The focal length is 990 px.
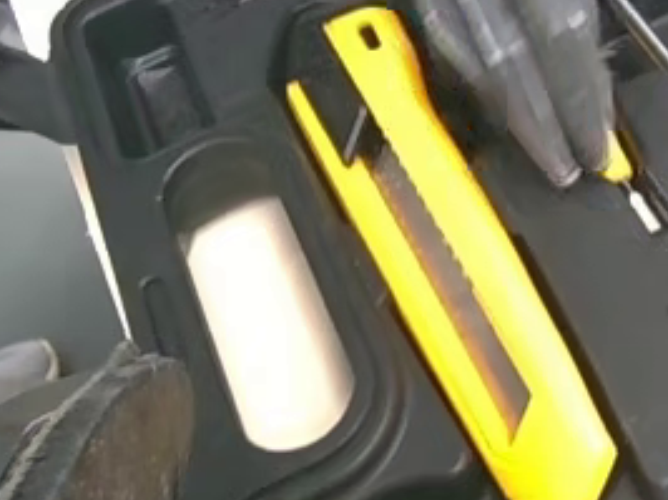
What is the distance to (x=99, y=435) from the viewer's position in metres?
0.079

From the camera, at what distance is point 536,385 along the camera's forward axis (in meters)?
0.188

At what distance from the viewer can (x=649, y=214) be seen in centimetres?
20.6

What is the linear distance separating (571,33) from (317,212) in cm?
7.0

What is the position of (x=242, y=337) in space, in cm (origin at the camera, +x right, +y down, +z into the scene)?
(-2.1, 2.1, 23.5)

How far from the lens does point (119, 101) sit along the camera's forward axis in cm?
26.9

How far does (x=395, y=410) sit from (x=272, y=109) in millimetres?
91

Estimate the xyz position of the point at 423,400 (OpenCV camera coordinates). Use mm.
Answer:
(18, 31, 201)

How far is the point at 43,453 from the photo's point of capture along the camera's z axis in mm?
74

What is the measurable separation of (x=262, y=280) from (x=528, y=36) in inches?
3.36

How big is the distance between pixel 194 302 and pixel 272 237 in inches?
1.30

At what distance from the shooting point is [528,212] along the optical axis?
21.4 centimetres

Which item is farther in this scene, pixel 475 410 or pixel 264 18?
pixel 264 18

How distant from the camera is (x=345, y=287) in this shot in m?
0.217

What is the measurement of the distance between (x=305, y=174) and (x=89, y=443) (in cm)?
16.4

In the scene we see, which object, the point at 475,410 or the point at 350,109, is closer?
the point at 475,410

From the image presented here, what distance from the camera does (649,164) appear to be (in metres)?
0.210

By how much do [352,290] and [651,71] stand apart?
0.086m

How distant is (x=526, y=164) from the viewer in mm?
221

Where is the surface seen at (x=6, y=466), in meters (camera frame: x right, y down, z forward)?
(-0.023, 0.015, 0.072)
